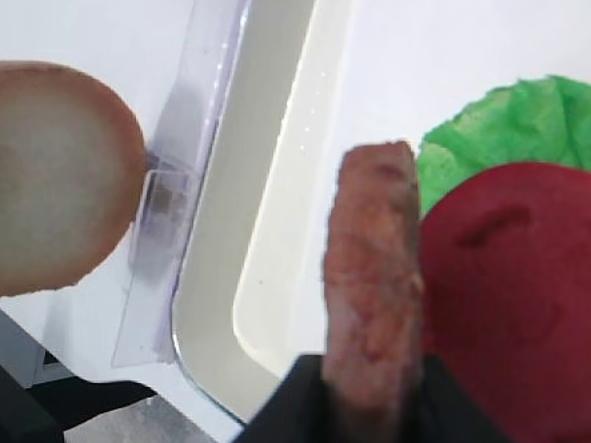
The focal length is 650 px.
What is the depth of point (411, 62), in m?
0.221
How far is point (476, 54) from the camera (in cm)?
20.7
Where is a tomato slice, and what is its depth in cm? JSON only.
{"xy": [564, 320], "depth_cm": 16.2}
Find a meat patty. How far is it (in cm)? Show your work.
Position in the image: (371, 274)
Edges: (323, 373), (420, 373)
Size in the image = 420 - 323 = 97 px
Real size: about 1.6 cm
Distance = focal length * real size / size in the image = 650 * 1.6 / 97 = 10.7 cm
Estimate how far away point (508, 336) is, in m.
0.171
